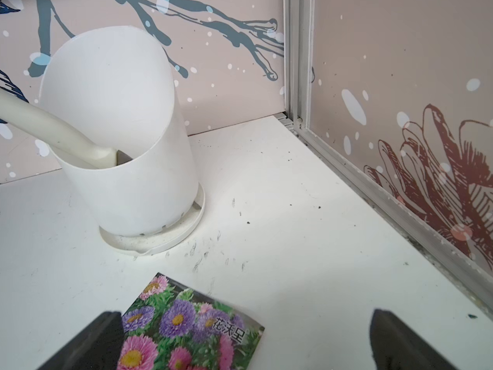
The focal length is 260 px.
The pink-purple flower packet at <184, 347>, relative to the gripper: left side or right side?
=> left
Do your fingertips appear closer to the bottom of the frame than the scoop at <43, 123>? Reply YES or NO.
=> YES.
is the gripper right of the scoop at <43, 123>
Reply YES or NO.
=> YES.
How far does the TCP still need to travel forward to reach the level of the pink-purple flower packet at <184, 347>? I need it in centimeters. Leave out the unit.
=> 5.8
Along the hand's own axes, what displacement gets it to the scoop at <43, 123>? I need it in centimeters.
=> 15.5 left; 3.2 up; 13.2 forward
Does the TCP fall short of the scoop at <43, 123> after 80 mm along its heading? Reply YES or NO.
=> YES.
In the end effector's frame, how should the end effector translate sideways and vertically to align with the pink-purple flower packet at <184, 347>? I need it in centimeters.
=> 4.5 left; 10.6 down
